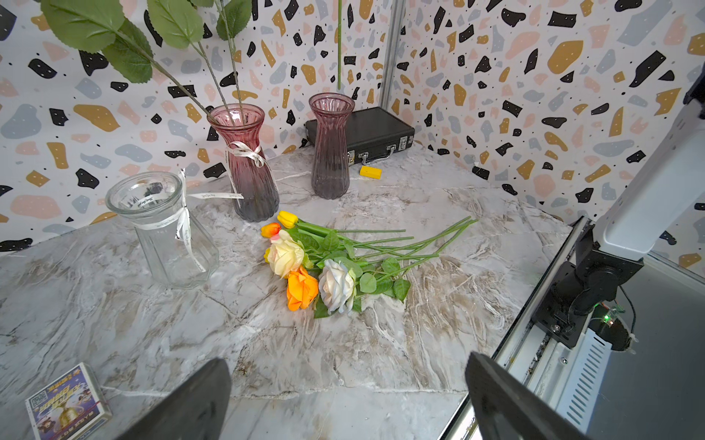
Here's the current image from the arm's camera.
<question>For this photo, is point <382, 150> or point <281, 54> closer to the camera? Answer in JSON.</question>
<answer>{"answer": "point <281, 54>"}</answer>
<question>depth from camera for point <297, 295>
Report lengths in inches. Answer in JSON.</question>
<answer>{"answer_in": 16.3}</answer>
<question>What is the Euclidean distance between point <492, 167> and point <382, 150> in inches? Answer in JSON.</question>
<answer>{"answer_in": 14.4}</answer>
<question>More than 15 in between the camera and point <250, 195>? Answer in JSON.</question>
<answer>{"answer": true}</answer>
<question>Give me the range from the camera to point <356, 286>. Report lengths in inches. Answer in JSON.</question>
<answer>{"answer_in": 17.7}</answer>
